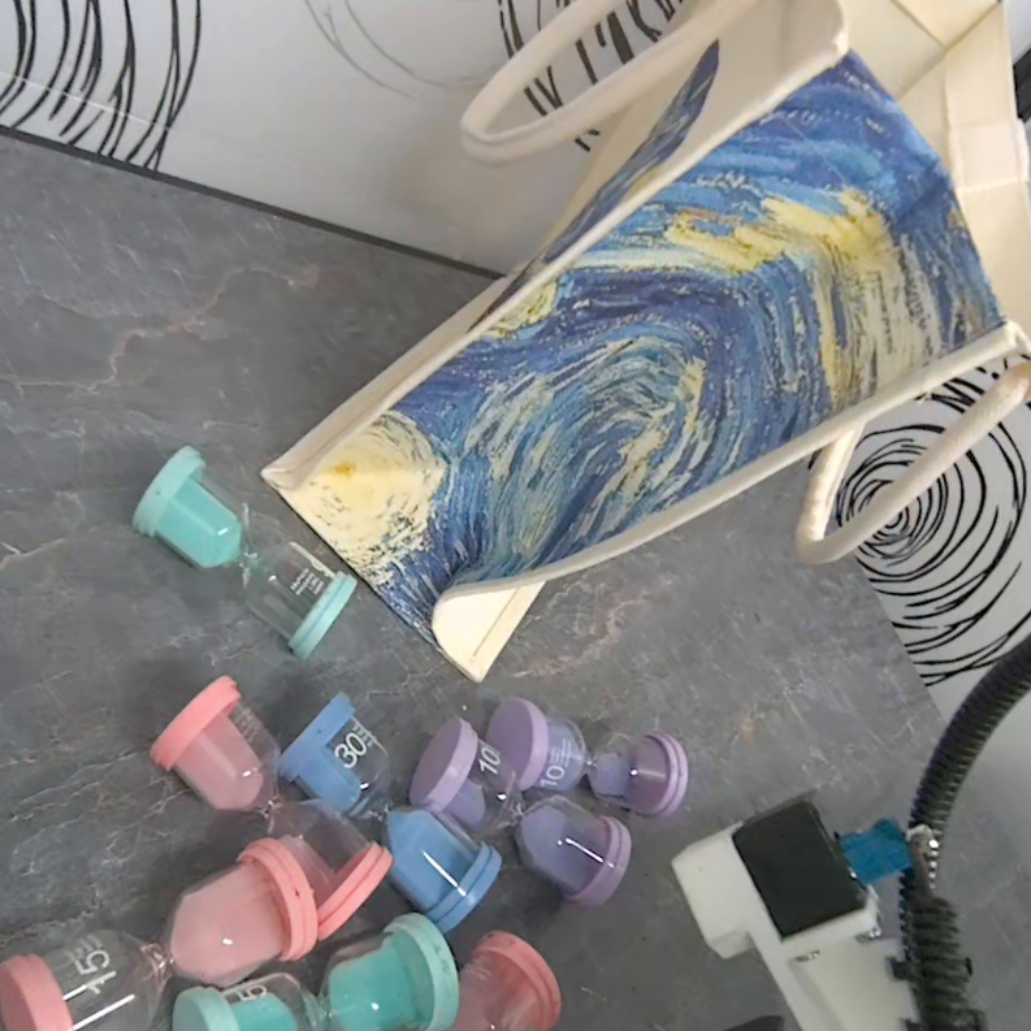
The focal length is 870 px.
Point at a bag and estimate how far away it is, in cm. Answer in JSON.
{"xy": [785, 264], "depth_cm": 34.0}
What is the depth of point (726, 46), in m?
0.33
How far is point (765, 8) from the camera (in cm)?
31.4
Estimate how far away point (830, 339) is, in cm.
32.7
